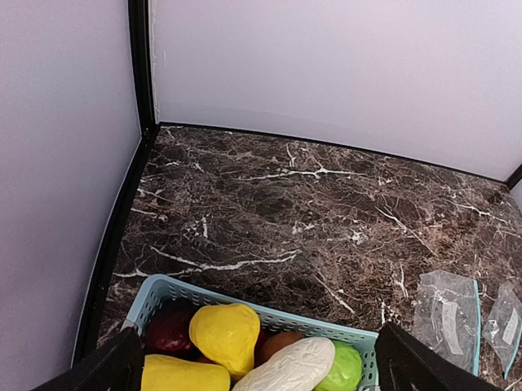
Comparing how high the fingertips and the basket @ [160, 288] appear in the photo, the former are lower.
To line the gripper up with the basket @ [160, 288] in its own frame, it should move 0.114 m to the left and 0.136 m down.
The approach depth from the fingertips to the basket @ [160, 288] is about 0.172 m.
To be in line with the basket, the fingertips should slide 0.114 m to the left.
